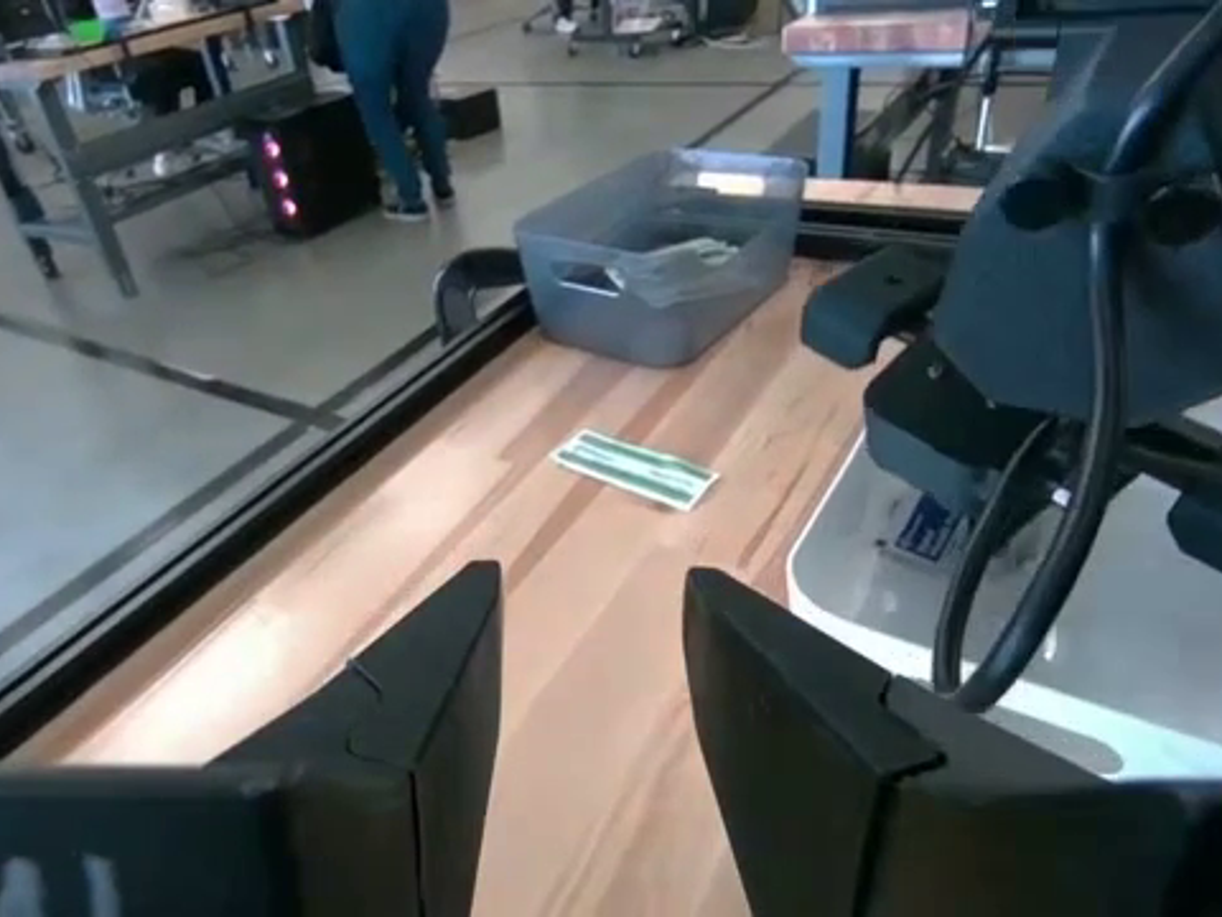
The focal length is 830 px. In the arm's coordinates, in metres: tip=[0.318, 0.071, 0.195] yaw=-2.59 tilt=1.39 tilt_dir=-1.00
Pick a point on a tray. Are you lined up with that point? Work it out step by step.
Tray: pixel (1202, 643)
Going straight down, the gripper lands: below the picture
Gap right in the picture ~ 0.227 m
Gap up in the picture ~ 0.146 m
Picture right, in the arm's axes = (cos(yaw), sin(yaw)) = (cos(-2.59), sin(-2.59)) = (-0.852, -0.524)
Picture up, in the arm's axes = (-sin(yaw), cos(yaw)) = (0.524, -0.852)
Move = gap right * picture right + gap up * picture up = 0.227 * (-0.852, -0.524) + 0.146 * (0.524, -0.852) = (-0.117, -0.243) m
New position = tip + move = (0.318, 0.071) + (-0.117, -0.243) = (0.201, -0.172) m
Length of the move = sqrt((-0.117)**2 + (-0.243)**2) = 0.270 m
Lined up (within 0.02 m)? 0.270 >= 0.02, so no
